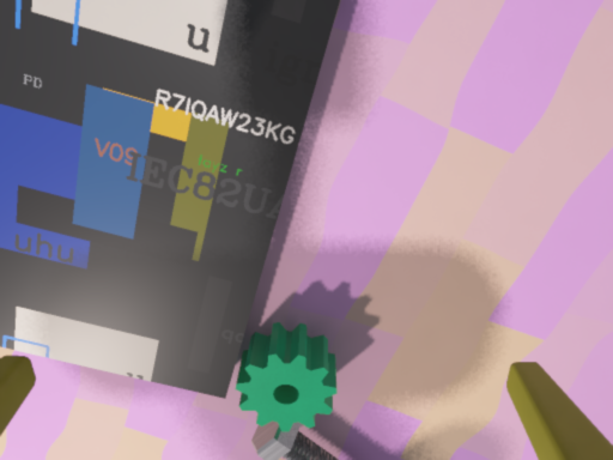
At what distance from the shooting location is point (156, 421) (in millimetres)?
217

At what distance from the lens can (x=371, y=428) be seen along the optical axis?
216 mm

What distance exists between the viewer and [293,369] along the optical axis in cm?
18.0

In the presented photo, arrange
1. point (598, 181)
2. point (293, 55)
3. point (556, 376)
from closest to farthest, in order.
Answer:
1. point (293, 55)
2. point (598, 181)
3. point (556, 376)

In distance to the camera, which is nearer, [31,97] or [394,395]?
[31,97]

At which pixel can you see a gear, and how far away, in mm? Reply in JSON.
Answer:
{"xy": [287, 367], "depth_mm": 179}

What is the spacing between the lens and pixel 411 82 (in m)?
0.156

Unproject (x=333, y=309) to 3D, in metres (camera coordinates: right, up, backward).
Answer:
(0.010, -0.029, -0.191)

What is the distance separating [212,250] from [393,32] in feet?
0.284

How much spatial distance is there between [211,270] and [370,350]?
7.0 cm

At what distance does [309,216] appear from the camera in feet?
0.574

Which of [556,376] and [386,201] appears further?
[556,376]

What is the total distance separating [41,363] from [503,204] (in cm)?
18.3

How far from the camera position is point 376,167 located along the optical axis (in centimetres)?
16.7

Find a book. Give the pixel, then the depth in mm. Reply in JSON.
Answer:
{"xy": [146, 175], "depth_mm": 158}

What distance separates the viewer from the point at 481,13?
0.147 meters

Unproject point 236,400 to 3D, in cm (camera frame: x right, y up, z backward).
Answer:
(-2.8, -6.9, -21.1)

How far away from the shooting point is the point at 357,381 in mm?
205

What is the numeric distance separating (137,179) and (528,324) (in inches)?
5.77
